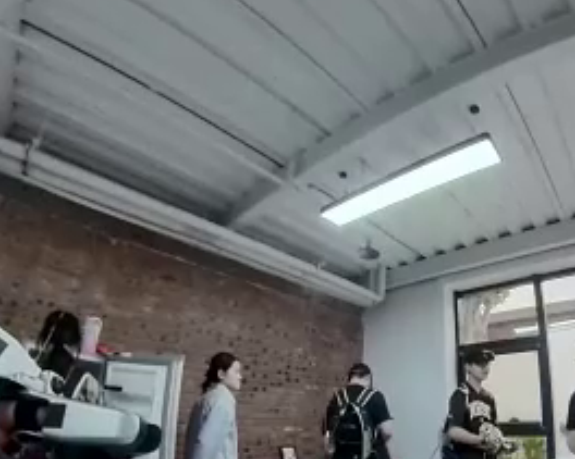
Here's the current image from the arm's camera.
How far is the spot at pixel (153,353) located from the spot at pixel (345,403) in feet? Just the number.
4.9

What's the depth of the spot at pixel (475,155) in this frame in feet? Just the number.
4.9

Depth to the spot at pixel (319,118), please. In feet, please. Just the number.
6.7

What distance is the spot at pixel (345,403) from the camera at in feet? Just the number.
7.1

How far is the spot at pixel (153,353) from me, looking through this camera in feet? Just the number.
8.1

